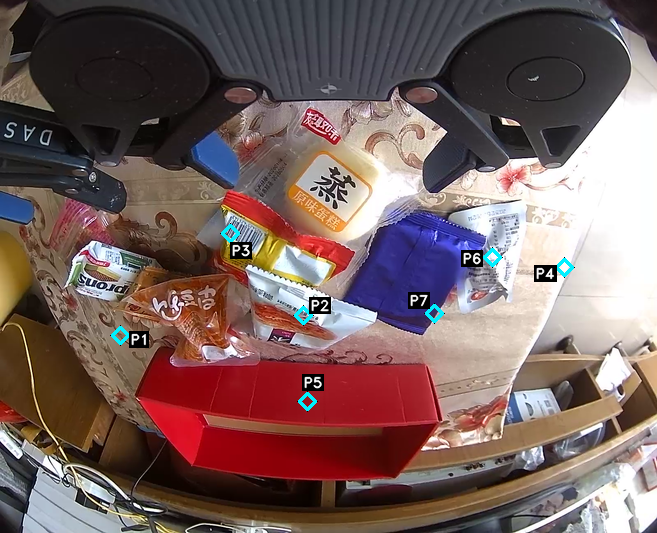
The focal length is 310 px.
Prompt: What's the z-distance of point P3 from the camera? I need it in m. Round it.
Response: around 0.16m

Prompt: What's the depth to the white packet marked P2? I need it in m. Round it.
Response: around 0.16m

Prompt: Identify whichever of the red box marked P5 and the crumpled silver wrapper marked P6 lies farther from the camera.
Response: the red box

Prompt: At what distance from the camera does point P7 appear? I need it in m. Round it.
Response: around 0.23m

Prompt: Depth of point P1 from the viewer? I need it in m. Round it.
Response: around 0.27m

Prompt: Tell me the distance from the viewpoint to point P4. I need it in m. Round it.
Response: around 0.22m

